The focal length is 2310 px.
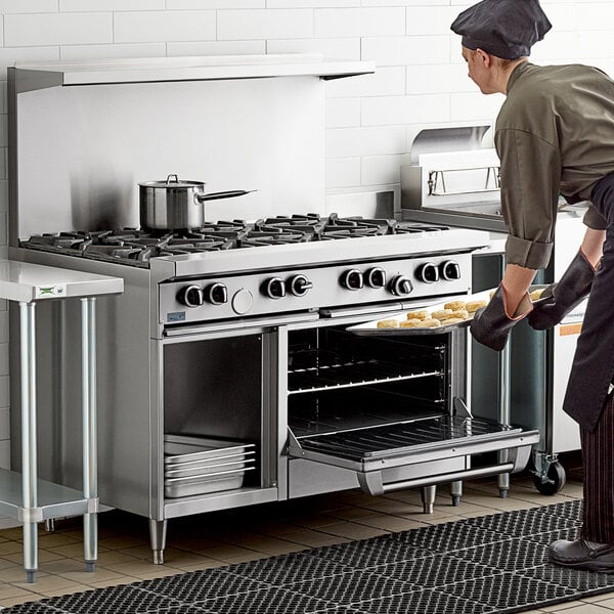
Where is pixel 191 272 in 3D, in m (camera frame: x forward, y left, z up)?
(6.91, 0.35, 0.10)

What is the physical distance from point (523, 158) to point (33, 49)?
6.59 feet

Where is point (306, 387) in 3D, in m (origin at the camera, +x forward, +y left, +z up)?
(7.58, 0.00, -0.26)

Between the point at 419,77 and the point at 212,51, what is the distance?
1.13 metres

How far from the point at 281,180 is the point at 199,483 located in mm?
1728

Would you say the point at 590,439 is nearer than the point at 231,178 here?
Yes

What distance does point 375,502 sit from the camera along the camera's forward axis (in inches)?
329

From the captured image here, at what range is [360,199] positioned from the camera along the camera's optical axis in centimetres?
900

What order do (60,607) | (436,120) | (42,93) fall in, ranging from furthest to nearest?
(436,120), (42,93), (60,607)

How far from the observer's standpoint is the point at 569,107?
6.47 metres

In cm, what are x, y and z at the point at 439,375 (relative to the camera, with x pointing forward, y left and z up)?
(800, -46, -24)

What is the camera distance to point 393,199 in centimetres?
915

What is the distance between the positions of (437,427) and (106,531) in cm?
117

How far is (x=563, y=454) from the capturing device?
30.7 ft

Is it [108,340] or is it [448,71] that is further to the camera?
[448,71]

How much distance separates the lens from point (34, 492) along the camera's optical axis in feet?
22.4

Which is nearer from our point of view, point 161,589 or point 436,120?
point 161,589

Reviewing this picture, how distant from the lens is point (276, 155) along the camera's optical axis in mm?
8578

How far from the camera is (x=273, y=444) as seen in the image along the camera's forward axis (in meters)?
7.36

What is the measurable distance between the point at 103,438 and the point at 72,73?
1169mm

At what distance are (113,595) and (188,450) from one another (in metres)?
0.96

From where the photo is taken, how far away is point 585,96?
256 inches

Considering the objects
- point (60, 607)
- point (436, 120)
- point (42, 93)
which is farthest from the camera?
point (436, 120)
